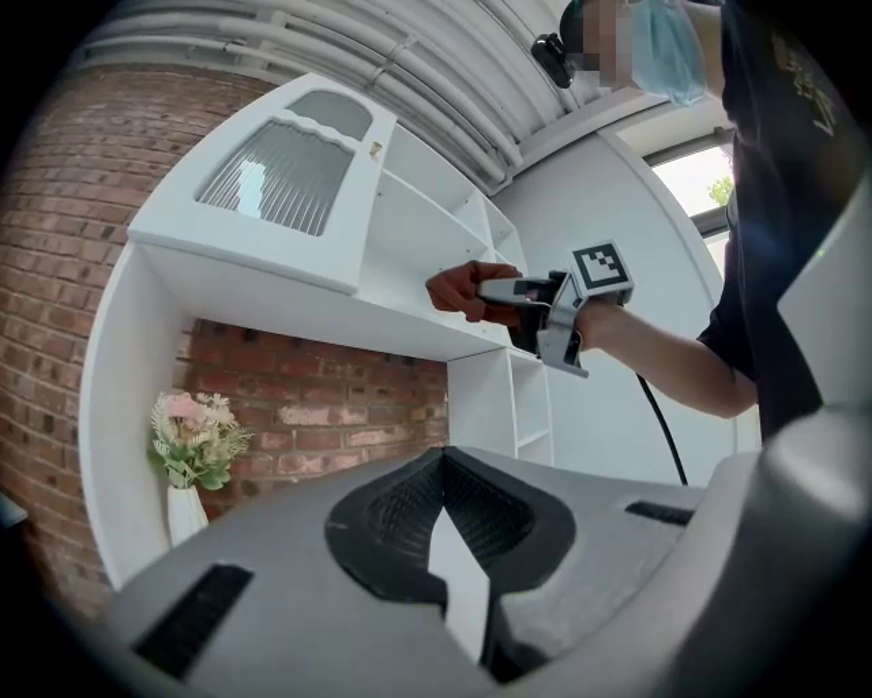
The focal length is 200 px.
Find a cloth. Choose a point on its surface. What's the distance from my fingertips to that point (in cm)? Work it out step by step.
Where the fingertips would meet: pixel (451, 441), depth ≈ 11.0 cm
Cloth: pixel (457, 291), depth ≈ 28.7 cm
Forward = object depth - fingertip depth = 28.7 - 11.0 = 17.7 cm
Right of the fingertips ≈ 1.9 cm
Down from the fingertips ≈ -13.3 cm
Total distance = √(forward² + right² + down²) = √(17.7² + 1.9² + (-13.3)²) = 22.2 cm
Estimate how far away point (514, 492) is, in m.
0.062
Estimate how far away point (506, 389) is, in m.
0.510
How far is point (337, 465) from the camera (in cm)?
45.2
